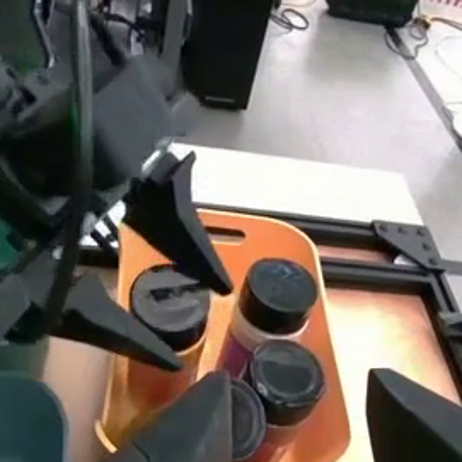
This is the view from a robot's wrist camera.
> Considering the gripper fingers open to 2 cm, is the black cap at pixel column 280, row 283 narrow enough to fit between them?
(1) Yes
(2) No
2
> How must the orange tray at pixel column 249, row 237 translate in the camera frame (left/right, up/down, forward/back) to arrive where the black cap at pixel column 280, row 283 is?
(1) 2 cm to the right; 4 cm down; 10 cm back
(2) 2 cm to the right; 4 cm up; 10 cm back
1
